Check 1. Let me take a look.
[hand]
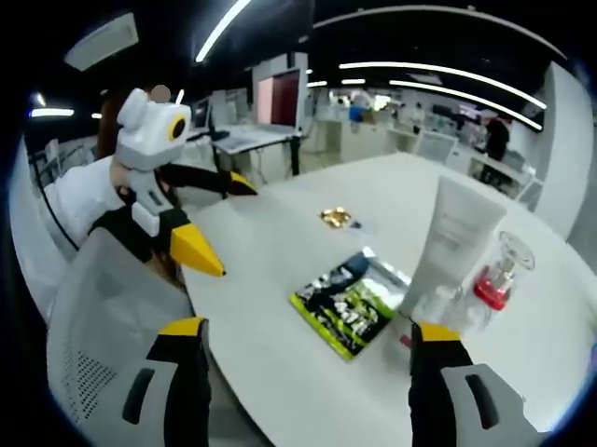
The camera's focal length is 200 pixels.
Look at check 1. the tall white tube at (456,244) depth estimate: 0.13 m
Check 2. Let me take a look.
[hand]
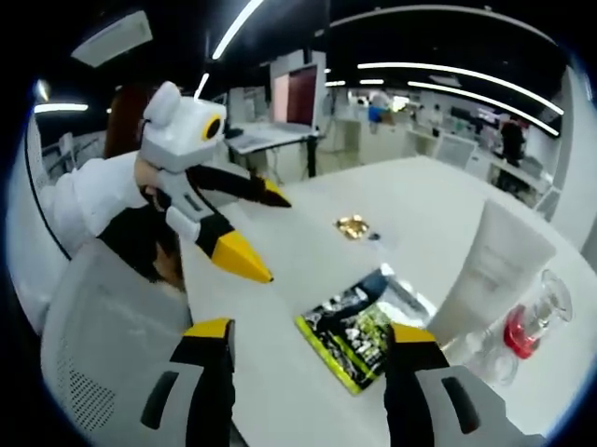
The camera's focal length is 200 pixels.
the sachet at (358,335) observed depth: 0.20 m
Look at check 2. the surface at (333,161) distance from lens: 3.09 m
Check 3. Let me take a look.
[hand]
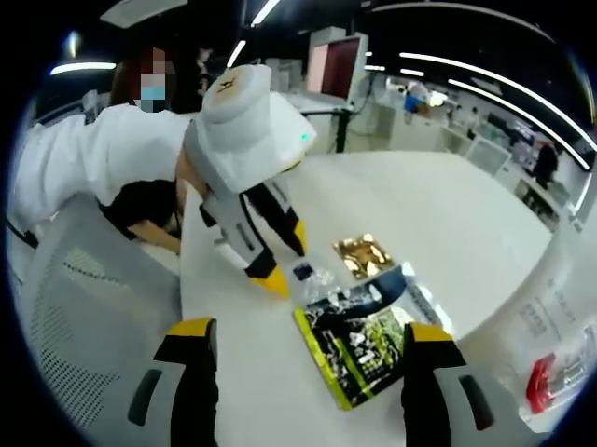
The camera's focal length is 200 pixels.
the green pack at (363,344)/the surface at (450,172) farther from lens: the surface at (450,172)
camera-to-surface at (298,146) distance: 0.11 m
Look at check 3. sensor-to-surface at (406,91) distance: 2.87 m
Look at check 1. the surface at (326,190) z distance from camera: 0.54 m
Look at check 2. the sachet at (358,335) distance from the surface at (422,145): 2.76 m
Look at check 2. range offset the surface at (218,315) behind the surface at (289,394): 0.08 m
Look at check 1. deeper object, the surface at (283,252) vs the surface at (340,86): the surface at (340,86)
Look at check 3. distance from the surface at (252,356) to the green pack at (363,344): 0.11 m
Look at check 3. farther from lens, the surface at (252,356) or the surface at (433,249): the surface at (433,249)
